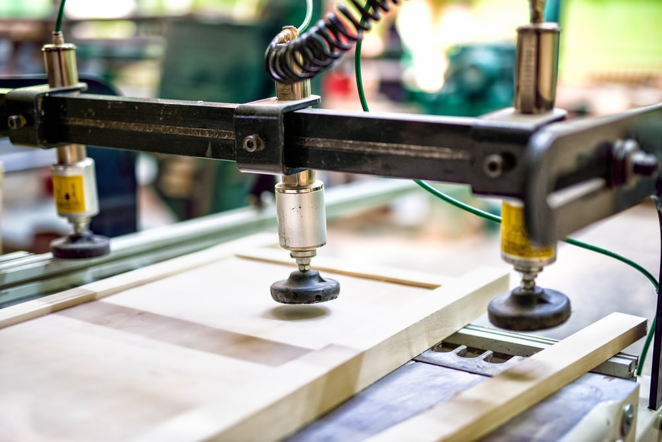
the chrome cylinder body at x=536, y=67 or the wooden strip at x=353, y=268 farther away - The wooden strip.
breadth of the chrome cylinder body at x=536, y=67 - 2.9 centimetres.
the black rubber foot at x=529, y=309 length estimate - 6.0 centimetres.
